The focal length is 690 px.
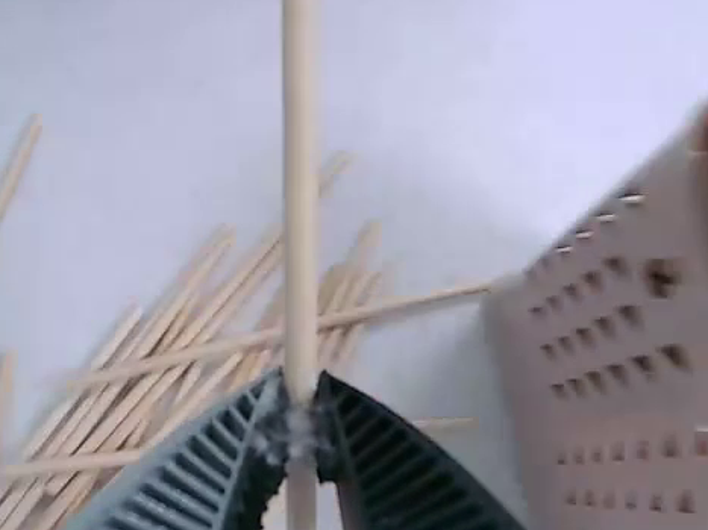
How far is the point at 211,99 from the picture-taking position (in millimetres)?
301

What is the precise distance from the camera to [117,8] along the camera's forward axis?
302 mm

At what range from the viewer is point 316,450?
11.7 centimetres

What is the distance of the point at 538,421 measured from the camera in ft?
0.883

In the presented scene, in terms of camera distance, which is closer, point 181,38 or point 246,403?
point 246,403

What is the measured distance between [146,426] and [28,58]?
166 millimetres

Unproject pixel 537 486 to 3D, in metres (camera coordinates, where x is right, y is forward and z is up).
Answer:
(0.073, 0.278, -0.088)

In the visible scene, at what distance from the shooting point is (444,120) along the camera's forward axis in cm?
31.2

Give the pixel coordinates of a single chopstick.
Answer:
(299, 134)

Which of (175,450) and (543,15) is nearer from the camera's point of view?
(175,450)

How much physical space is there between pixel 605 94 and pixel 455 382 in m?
0.150

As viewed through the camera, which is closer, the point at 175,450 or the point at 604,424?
the point at 175,450

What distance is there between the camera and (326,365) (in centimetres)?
29.0

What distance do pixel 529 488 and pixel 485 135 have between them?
15.2 cm

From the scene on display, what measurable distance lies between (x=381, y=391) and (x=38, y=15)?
0.723ft

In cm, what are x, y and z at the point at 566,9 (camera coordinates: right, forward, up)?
(9.8, 32.7, 11.9)

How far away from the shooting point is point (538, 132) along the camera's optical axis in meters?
0.316

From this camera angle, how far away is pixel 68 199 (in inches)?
11.21
